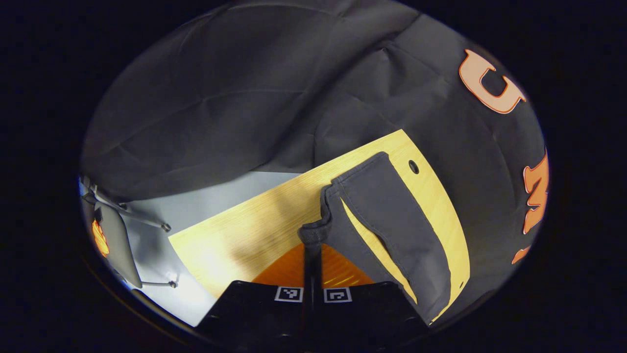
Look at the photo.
the point at column 247, row 216 range from camera (centimetres): 21.5
the point at column 286, row 257 depth (from camera) (centimetres): 11.2
camera range to the point at column 363, row 150 (centimetres): 37.1
the point at column 344, row 228 depth estimate (centimetres): 25.0
lens-to-point at column 218, row 239 distance (centimetres): 18.6
viewer distance to the point at column 274, row 140 (centimetres): 75.8
the point at column 205, row 181 distance to camera (centimetres): 82.8
Euclidean the point at column 286, row 257–the point at column 205, row 181 (centimetres): 96.7
